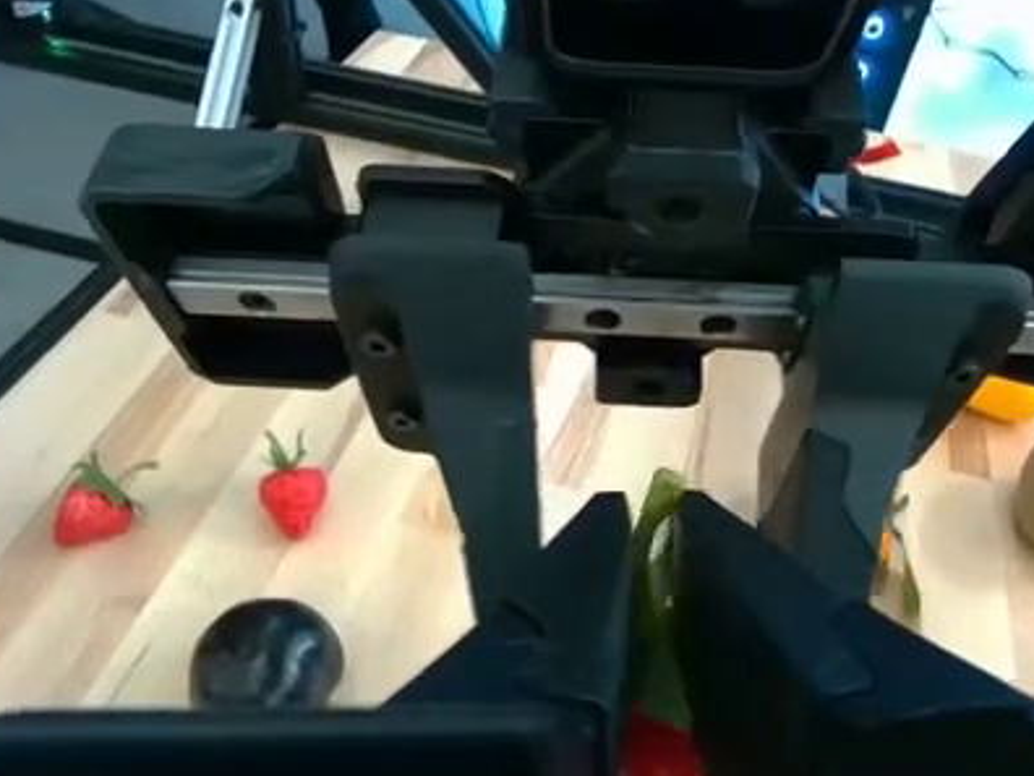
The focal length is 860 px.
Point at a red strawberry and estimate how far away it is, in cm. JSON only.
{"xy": [296, 484], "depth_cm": 40.6}
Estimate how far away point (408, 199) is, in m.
0.134
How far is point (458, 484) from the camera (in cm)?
12.0
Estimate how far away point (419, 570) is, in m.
0.408
